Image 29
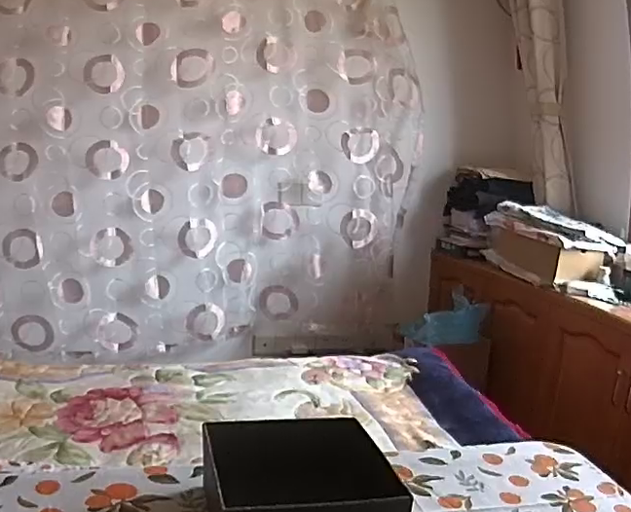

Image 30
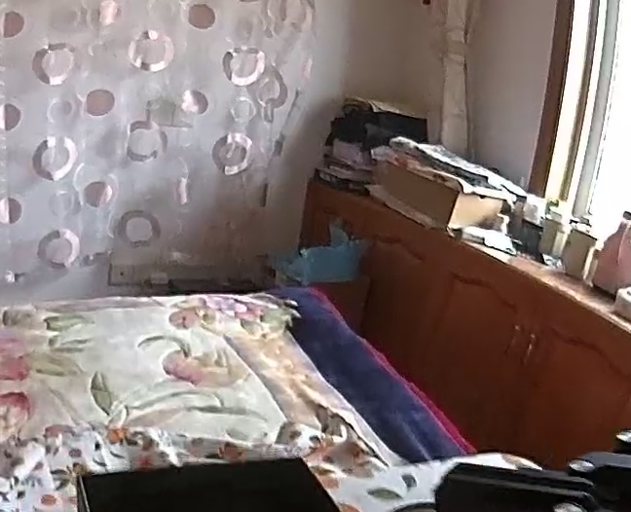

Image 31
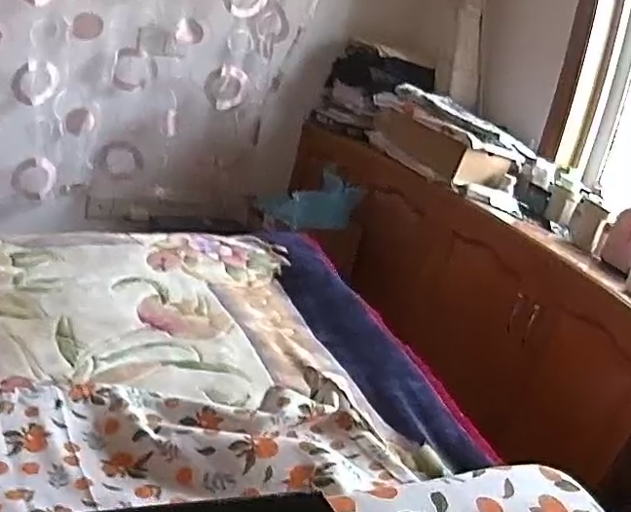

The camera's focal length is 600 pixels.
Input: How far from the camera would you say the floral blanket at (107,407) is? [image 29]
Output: roughly 3.9 feet
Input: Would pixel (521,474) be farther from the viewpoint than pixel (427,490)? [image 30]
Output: no
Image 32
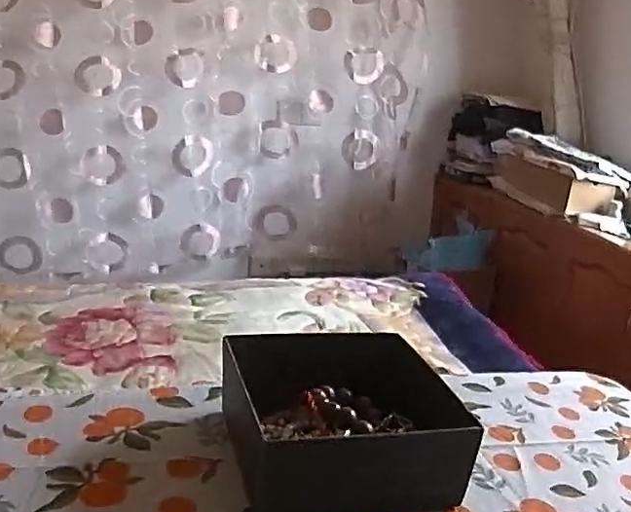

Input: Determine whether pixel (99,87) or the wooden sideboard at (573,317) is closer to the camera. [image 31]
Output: the wooden sideboard at (573,317)
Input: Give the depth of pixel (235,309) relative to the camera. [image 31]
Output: roughly 3.5 feet
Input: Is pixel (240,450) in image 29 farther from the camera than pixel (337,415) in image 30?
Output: no
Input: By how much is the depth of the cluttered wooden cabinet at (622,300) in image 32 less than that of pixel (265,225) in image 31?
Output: 1.3 feet
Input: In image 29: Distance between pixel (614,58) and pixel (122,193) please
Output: roughly 6.2 feet
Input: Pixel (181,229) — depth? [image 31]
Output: roughly 6.6 feet
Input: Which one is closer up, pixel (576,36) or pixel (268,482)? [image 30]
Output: pixel (268,482)
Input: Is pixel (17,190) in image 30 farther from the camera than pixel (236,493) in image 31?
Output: yes
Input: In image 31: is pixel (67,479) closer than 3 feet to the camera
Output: yes
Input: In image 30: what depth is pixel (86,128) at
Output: roughly 6.1 feet
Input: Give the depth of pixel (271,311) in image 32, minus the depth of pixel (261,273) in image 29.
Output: -3.2 feet
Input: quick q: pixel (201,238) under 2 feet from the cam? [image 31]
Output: no
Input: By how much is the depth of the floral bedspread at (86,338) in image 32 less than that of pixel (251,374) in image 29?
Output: 1.1 feet
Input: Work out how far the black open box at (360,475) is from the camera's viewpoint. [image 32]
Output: roughly 1.0 feet
